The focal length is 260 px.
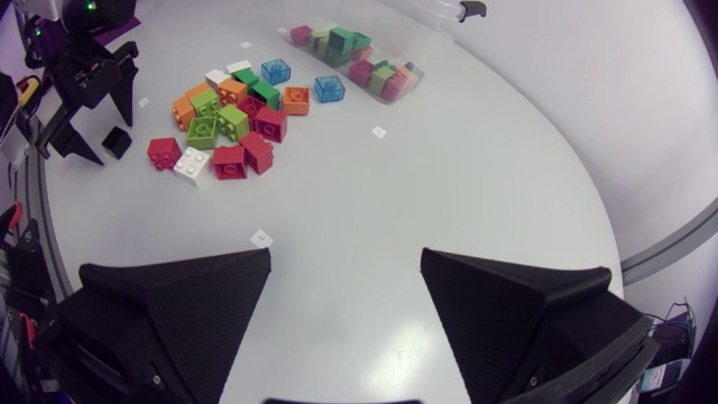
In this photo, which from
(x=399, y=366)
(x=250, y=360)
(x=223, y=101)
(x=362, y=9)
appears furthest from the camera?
(x=223, y=101)

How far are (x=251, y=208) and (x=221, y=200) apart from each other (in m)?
0.034

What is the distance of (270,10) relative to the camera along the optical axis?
447 mm

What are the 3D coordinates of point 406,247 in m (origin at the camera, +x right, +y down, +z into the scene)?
(0.060, 0.060, 0.254)

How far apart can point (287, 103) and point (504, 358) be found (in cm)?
30.0

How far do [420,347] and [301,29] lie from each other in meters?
0.454

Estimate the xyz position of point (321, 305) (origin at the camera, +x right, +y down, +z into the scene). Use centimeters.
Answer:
(-2.4, 10.3, 20.9)

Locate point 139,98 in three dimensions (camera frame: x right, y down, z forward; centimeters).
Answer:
(-31.5, -13.7, 27.0)

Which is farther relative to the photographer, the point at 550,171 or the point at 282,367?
the point at 550,171

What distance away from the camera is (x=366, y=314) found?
8.38 inches

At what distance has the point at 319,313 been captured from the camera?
0.674ft

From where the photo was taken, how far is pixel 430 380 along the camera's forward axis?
18.9cm

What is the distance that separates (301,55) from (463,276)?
1.319ft

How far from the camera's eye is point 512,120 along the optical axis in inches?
16.97

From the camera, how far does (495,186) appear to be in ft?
1.070

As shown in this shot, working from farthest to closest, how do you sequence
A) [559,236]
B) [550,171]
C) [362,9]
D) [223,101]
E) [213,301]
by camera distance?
[550,171], [559,236], [223,101], [362,9], [213,301]

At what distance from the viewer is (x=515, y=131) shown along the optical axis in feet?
1.356

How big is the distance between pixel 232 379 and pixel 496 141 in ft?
1.579

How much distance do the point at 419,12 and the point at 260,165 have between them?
0.230 m

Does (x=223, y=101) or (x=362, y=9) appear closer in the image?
(x=362, y=9)

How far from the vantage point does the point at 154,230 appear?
7.91 inches

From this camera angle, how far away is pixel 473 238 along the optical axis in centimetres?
27.6

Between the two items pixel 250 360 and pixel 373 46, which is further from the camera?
pixel 373 46
